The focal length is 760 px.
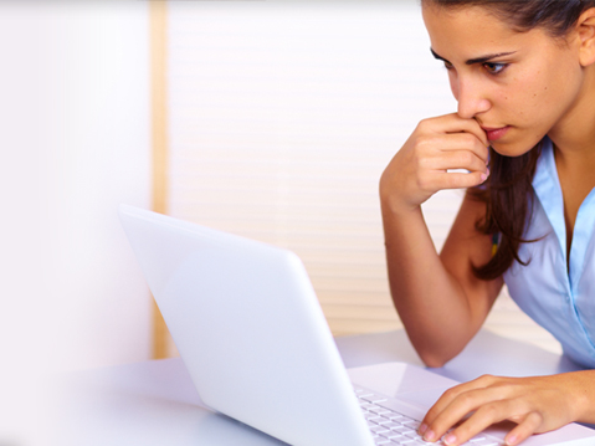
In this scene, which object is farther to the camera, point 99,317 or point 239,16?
point 239,16

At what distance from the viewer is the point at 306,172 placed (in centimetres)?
270

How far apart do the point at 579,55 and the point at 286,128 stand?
167 centimetres

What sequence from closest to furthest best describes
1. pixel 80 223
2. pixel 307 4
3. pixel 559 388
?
pixel 559 388 < pixel 80 223 < pixel 307 4

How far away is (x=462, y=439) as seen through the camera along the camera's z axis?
76 centimetres

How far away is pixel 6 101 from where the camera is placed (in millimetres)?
550

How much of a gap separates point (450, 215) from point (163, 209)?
1.02 meters

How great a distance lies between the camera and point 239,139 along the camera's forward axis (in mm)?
2693

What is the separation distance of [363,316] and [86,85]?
4.39 feet

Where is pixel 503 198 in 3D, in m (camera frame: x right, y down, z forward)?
(0.35, -0.04, 1.28)

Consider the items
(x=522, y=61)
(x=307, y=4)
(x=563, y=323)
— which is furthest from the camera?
(x=307, y=4)

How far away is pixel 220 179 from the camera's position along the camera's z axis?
8.90 feet

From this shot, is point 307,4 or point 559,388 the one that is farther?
point 307,4

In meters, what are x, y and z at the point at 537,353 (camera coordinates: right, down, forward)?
(0.40, 0.22, 1.27)

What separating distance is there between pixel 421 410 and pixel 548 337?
1990mm

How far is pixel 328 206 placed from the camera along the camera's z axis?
8.93 ft

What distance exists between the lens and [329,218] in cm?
273

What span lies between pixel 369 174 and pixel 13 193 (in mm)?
2218

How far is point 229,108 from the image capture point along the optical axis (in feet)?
8.75

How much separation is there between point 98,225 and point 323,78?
1107mm

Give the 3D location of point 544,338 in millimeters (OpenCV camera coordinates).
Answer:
(887, 415, 2708)

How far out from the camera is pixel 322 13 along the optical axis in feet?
8.56

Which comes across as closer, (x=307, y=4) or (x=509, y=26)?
(x=509, y=26)
